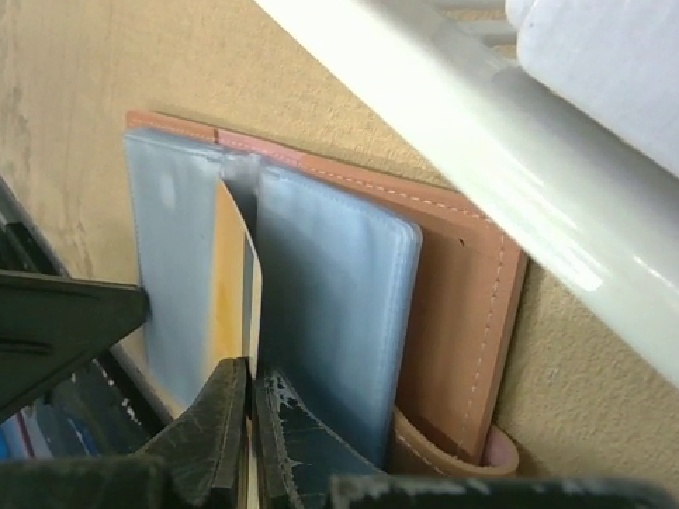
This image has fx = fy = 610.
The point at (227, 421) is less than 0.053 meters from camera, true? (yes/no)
no
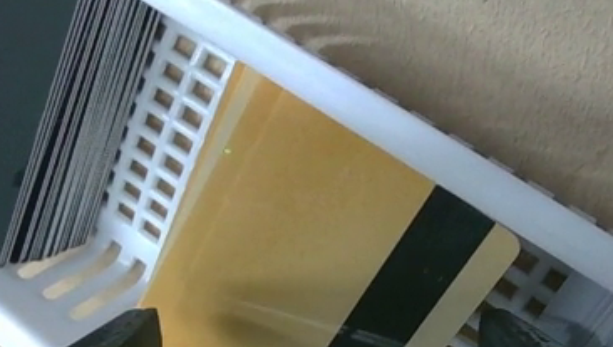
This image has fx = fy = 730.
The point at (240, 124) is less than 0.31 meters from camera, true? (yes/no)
yes
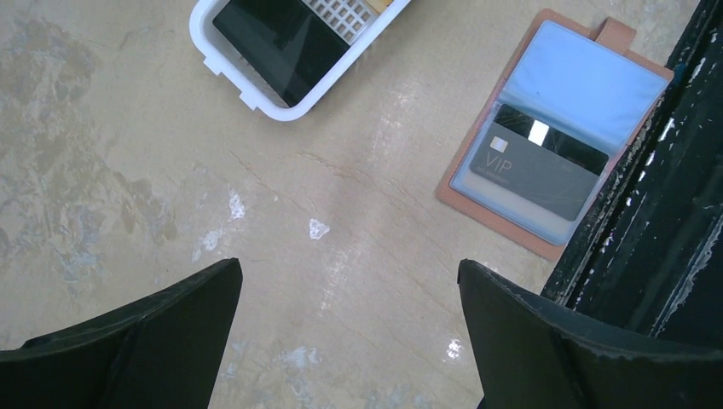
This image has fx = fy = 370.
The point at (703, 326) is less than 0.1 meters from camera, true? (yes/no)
no
